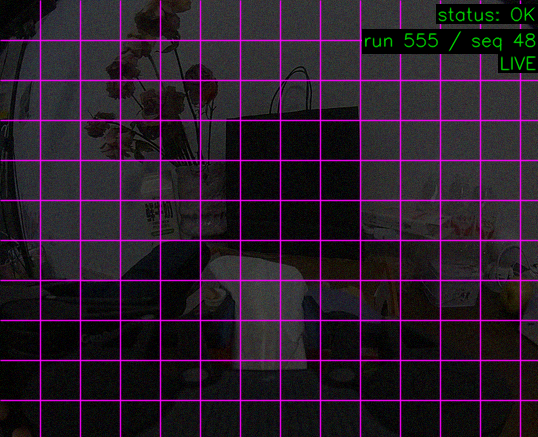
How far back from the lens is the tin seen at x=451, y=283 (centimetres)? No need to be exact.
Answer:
34
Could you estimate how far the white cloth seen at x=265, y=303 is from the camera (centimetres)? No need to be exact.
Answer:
13
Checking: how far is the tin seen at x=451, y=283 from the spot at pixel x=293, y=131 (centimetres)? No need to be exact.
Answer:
38
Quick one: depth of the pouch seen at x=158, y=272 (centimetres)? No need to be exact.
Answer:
18
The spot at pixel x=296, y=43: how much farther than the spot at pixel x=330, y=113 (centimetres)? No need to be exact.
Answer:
7
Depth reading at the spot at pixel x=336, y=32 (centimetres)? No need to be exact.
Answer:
38
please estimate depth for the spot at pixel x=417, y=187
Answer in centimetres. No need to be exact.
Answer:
44
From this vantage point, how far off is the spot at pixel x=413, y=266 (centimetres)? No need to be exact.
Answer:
40
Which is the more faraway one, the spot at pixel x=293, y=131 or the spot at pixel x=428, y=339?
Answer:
spot at pixel x=293, y=131
